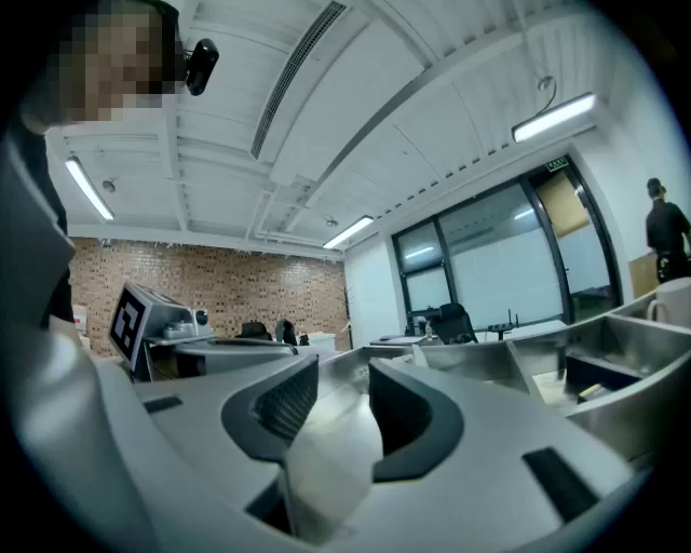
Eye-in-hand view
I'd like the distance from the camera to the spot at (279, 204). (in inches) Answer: Roughly 96.5 inches
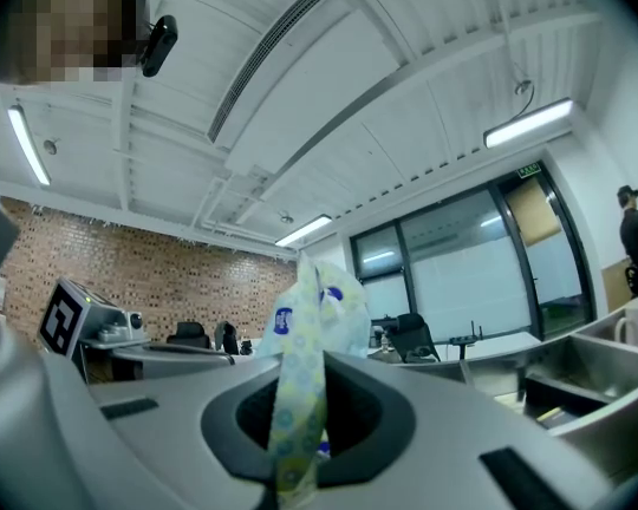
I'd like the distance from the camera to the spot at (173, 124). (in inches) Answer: Roughly 47.6 inches
